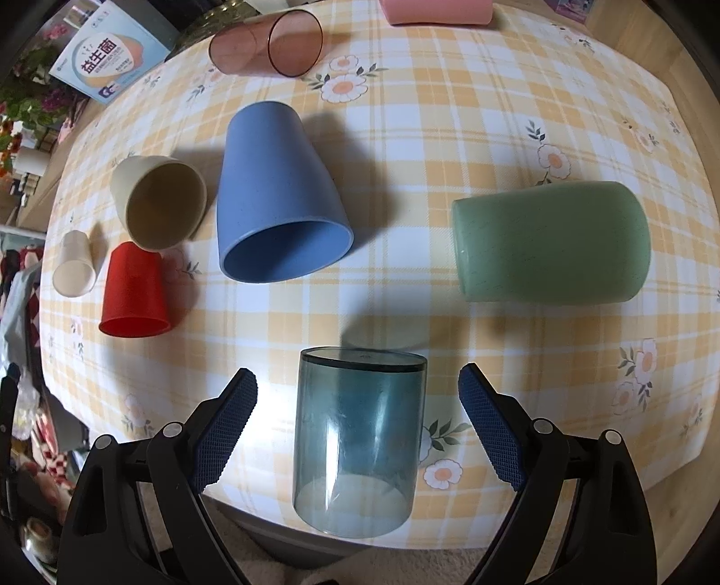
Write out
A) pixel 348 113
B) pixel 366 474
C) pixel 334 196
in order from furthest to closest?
pixel 348 113
pixel 334 196
pixel 366 474

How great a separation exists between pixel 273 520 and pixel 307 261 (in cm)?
21.6

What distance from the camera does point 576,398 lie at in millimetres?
139

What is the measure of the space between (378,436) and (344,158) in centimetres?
17.1

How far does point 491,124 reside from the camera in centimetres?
15.8

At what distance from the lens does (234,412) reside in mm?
89

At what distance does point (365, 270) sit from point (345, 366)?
0.078 metres

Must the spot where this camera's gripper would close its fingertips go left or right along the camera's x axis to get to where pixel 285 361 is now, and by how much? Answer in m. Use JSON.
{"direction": "left", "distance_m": 0.047}

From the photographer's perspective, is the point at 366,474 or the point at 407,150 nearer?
the point at 366,474

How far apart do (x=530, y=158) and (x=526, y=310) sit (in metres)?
0.110

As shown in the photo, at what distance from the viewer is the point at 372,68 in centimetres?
17.7

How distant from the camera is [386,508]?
99 millimetres

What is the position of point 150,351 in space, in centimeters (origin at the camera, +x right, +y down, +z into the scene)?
(-18.7, 4.7, 20.2)

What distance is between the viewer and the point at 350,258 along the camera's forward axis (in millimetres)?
172

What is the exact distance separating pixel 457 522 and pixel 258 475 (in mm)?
158

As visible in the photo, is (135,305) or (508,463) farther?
(135,305)

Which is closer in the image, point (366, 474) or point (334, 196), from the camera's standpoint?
point (366, 474)

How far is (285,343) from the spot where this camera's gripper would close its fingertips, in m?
0.067

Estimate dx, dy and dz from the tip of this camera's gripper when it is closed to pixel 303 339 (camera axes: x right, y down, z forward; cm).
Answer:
(-3.4, -1.1, 4.6)

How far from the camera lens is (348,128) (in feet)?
0.582

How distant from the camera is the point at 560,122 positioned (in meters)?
0.147

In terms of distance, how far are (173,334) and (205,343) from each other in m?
0.038

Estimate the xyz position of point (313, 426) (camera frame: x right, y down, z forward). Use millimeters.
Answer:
(-18, 54, 109)

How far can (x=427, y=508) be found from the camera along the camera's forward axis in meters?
0.154

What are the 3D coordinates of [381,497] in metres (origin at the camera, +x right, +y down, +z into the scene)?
(0.012, 0.086, 0.099)

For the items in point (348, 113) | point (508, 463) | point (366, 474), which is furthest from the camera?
point (348, 113)

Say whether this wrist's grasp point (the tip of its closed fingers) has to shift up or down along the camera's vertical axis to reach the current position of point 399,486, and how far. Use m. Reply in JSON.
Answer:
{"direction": "down", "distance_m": 0.047}
